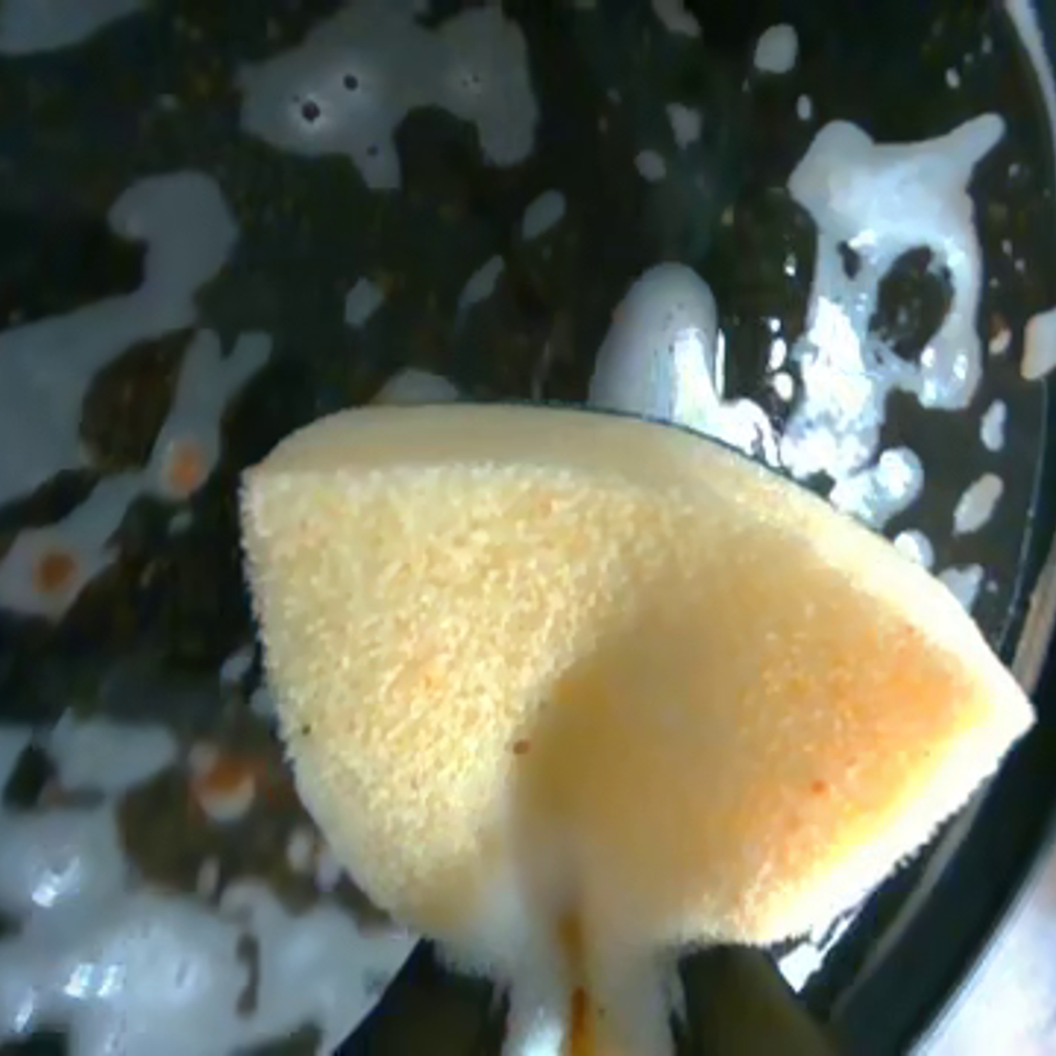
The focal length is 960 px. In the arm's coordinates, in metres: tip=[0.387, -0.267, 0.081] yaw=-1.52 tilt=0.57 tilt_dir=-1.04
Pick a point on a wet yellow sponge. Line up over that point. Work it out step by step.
Wet yellow sponge: at (649, 705)
Where the gripper would land: (589, 866)
Offset right in the image ~ -0.001 m
Offset up in the image ~ 0.022 m
Image right, in the arm's axes = (cos(yaw), sin(yaw)) = (cos(-1.52), sin(-1.52)) = (0.051, -0.999)
Image up, in the arm's axes = (-sin(yaw), cos(yaw)) = (0.999, 0.051)
Move = offset right * image right + offset up * image up = -0.001 * (0.051, -0.999) + 0.022 * (0.999, 0.051) = (0.022, 0.002) m
Target = tip + move = (0.387, -0.267) + (0.022, 0.002) = (0.409, -0.265) m
Distance to move = sqrt(0.022**2 + 0.002**2) = 0.022 m
Already lined up (within 0.02 m)? 0.022 >= 0.02, so no
